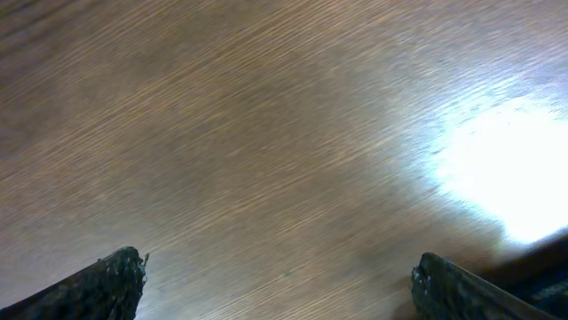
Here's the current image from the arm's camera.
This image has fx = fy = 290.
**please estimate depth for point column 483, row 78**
About 0.200 m.

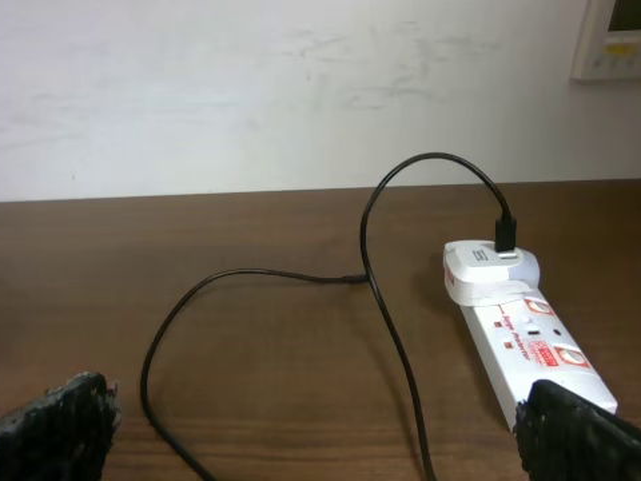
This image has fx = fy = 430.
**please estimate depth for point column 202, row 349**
About 0.354 m.

